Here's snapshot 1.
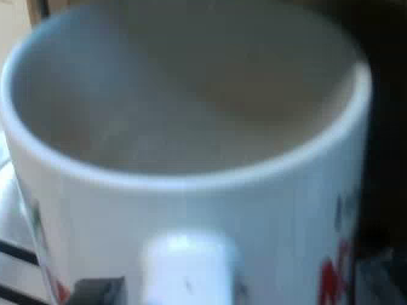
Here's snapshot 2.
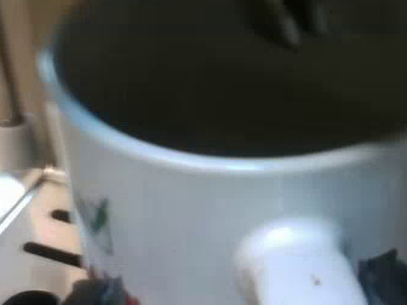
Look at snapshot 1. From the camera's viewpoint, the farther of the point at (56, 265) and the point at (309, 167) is the point at (56, 265).
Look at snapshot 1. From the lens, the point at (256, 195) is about 14 cm away.
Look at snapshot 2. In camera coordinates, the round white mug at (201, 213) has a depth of 12 cm.
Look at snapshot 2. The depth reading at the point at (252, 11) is 14 cm.
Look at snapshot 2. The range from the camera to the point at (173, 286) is 13 cm.
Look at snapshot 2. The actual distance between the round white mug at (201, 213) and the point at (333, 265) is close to 2 cm.
